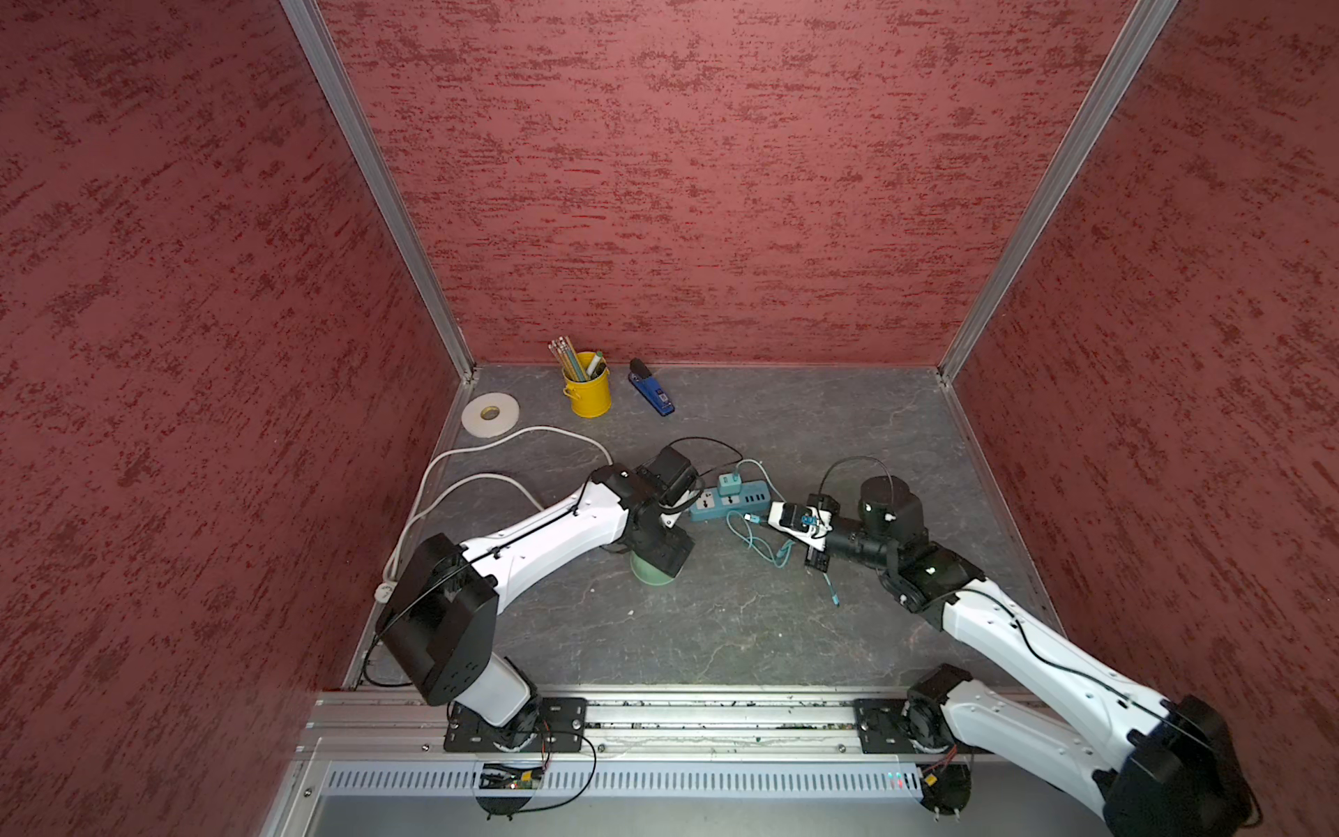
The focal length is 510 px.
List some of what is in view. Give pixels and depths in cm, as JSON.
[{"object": "yellow pencil cup", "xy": [590, 397], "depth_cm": 107.7}, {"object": "colored pencils bundle", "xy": [561, 347], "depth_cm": 102.3}, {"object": "blue black stapler", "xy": [639, 374], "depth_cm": 117.6}, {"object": "aluminium base rail", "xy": [601, 764], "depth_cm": 73.2}, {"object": "white tape roll", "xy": [485, 414], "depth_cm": 113.1}]
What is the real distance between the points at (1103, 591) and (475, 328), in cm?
131.0
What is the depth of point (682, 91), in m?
0.792
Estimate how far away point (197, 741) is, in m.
0.584
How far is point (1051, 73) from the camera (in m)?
0.785
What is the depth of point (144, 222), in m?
0.521
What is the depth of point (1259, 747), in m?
0.591
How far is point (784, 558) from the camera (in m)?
0.865
